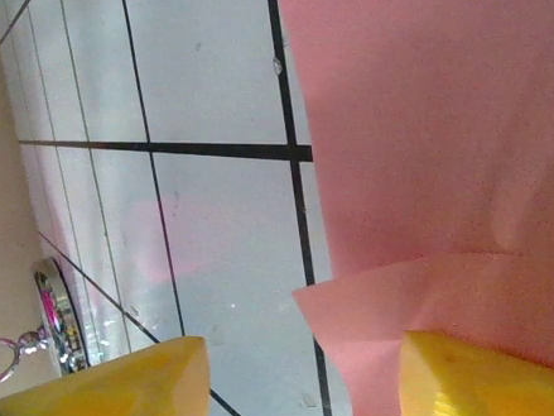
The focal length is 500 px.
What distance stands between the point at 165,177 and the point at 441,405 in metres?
0.147

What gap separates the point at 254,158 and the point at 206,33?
4.0 cm

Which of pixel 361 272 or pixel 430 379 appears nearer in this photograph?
pixel 430 379

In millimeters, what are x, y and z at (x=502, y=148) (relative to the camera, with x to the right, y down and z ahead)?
(34, -9, 74)

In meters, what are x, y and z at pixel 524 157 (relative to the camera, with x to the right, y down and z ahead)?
(0.036, -0.007, 0.071)

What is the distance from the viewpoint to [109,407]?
74mm

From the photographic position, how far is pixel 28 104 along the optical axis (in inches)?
17.00

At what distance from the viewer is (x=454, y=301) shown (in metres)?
0.089

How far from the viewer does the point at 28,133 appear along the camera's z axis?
0.468 meters

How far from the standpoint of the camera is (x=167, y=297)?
0.749 ft

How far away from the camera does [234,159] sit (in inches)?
5.73

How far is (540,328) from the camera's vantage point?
76mm

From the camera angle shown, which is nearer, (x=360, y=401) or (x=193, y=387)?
(x=193, y=387)

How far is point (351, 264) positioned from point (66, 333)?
0.406m

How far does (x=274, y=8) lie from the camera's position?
0.368ft

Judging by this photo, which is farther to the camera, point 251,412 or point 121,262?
point 121,262

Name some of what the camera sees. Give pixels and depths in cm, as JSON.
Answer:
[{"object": "paper", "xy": [495, 57], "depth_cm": 7.1}]
